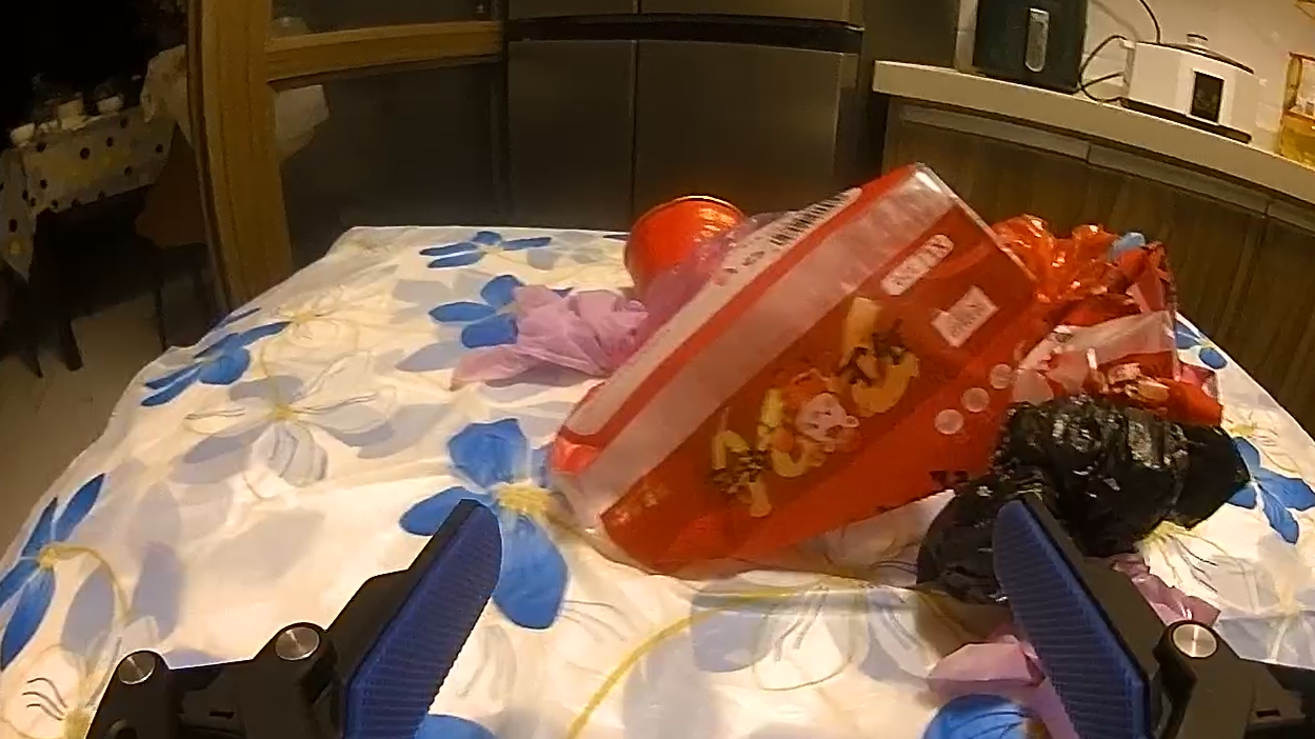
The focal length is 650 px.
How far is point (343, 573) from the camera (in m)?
0.172
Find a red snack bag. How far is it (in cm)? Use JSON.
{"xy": [838, 370], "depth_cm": 18.7}
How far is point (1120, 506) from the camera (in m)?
0.163
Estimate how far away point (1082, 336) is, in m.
0.201
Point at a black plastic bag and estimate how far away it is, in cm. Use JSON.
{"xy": [1113, 470], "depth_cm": 16.5}
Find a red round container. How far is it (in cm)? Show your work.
Location: (669, 232)
Endpoints: (626, 266), (718, 199)
Apparent size = √((718 − 626)² + (266 − 199)²) = 114 px
True size ≈ 6.7 cm
Distance = focal length × true size / apparent size = 650 × 6.7 / 114 = 38.2 cm
